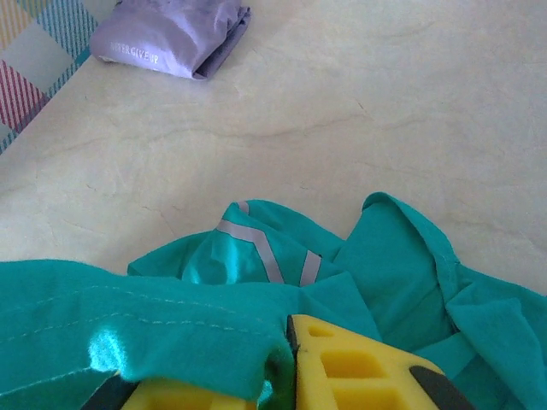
Of the two, the surface at <205, 178> and the surface at <148, 73>, which is closest to the camera? Tell me briefly. The surface at <205, 178>, I think.
Could you tell me how far apart the surface at <179, 13> and the surface at <148, 73> really are? [cm] Tell me briefly. Estimated: 10.2 centimeters.
Judge whether the surface at <135, 351> lies more than 3 centimeters away from the camera. Reply YES or NO. YES
I want the one farther from the camera, the surface at <44, 119> or the surface at <257, 238>. Tell me briefly. Probably the surface at <44, 119>.
Depth of the surface at <179, 13> from the viewer? [cm] Answer in a sentence. The depth is 47.5 centimeters.
Tell me the distance from the viewpoint to the surface at <139, 55>. [cm] Answer in a sentence. The surface at <139, 55> sits about 49.1 centimeters away.
dist the surface at <139, 55> to the surface at <135, 351>? [cm] Answer in a sentence. That's roughly 52.3 centimeters.
